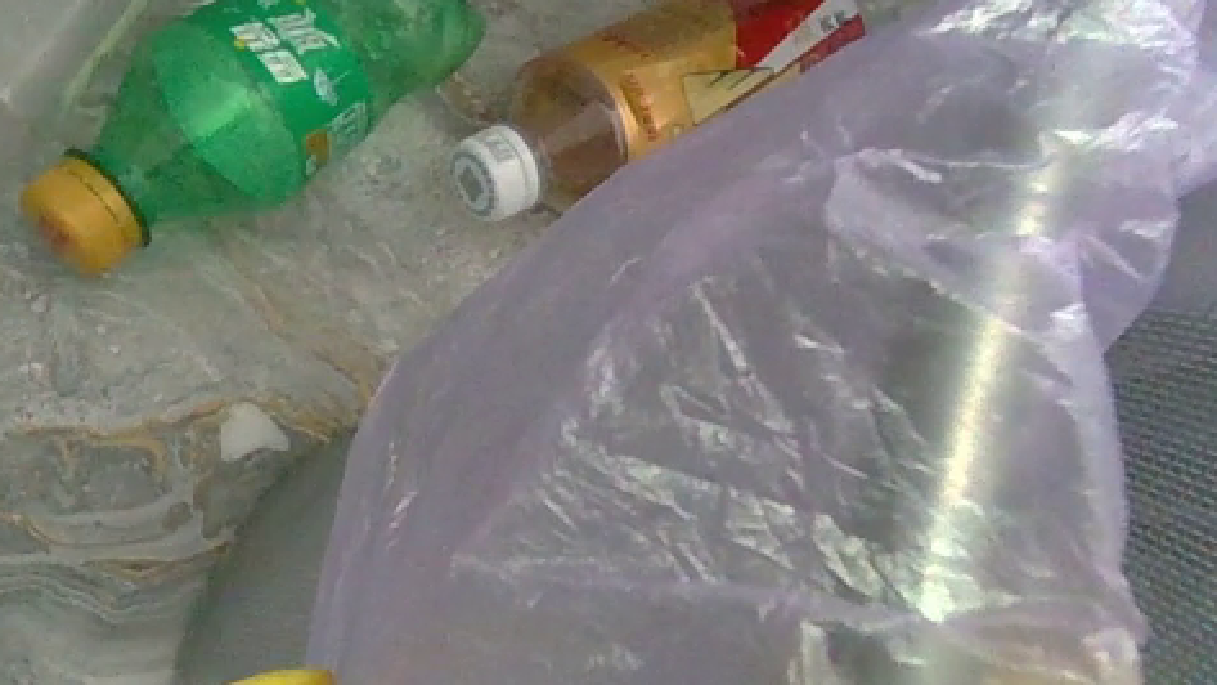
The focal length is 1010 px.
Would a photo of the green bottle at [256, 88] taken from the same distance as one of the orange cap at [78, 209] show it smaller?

no

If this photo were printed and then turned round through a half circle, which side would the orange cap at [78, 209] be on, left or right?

right

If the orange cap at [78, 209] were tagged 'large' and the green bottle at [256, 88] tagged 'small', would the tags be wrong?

yes

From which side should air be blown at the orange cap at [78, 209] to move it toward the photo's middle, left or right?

left

